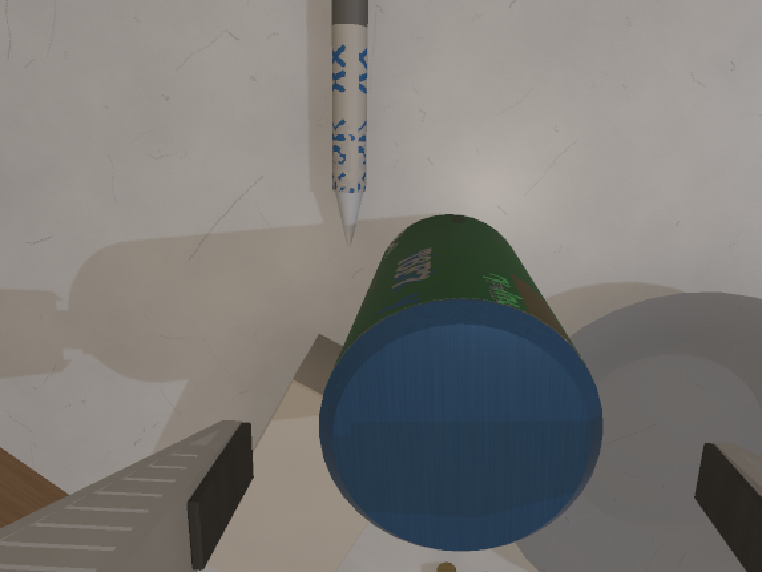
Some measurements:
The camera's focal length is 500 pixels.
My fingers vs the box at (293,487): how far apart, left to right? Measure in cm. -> About 6.6 cm to the left, I think.
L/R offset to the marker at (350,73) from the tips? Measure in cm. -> Approximately 4.2 cm to the left.
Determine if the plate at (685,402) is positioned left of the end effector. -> no
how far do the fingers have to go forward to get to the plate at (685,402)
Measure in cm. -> The plate at (685,402): 12.8 cm.
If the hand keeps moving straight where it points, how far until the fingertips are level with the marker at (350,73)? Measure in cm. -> Looks like 11.7 cm.
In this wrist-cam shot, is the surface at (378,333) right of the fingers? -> no
